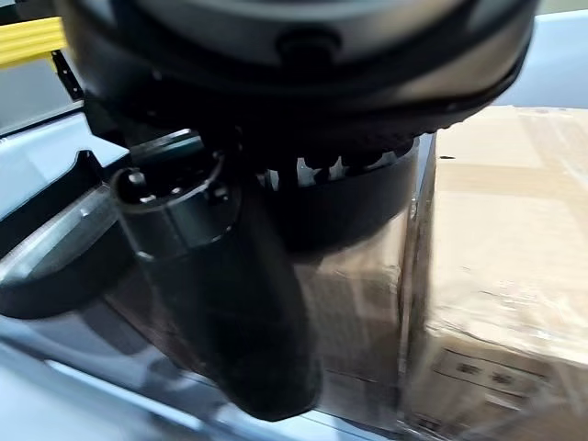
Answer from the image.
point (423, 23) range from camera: 4.1 cm
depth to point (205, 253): 6.1 cm
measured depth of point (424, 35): 4.2 cm
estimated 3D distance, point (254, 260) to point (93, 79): 4.7 cm
